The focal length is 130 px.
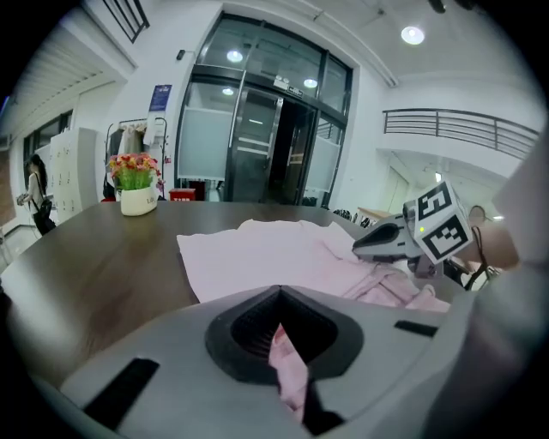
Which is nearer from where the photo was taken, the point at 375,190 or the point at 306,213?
the point at 306,213

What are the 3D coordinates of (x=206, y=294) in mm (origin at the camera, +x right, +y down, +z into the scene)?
(-86, 89, 135)

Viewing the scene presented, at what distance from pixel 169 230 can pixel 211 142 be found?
92.42 inches

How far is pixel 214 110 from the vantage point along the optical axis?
1701mm

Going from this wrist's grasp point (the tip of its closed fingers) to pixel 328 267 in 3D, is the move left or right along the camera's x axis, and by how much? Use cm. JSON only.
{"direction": "right", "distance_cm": 8.8}

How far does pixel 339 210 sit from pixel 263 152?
2.11m

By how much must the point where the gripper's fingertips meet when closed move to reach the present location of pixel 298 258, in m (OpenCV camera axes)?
(0.033, 0.019, 0.136)

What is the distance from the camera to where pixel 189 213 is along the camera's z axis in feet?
1.21

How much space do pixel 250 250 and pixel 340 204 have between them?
11.089ft

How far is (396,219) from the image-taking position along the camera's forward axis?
18.8 centimetres

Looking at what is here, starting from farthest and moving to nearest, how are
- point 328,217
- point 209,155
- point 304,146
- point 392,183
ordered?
point 392,183 > point 304,146 > point 209,155 > point 328,217

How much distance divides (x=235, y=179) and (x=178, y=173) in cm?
104.8

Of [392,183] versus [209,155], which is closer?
[209,155]

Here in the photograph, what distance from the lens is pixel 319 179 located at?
3.06 meters

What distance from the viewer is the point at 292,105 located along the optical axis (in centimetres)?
213.9

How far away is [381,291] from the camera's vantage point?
0.545ft

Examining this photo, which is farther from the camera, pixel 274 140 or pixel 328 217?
pixel 274 140

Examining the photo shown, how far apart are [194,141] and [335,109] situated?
324.9 centimetres

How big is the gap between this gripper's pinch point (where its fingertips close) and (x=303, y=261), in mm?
139

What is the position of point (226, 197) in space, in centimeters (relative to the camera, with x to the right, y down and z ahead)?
(-93.7, -44.7, 232.9)

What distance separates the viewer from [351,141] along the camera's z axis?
2543mm

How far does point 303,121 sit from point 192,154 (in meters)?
2.42

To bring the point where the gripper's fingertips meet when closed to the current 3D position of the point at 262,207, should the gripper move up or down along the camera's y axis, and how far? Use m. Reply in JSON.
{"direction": "up", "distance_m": 0.117}

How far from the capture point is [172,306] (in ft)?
0.37

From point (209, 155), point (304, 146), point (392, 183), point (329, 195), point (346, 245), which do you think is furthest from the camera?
point (392, 183)

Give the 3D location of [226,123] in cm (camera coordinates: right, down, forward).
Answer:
(-87.4, -172.5, 187.1)

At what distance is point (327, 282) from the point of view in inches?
7.41
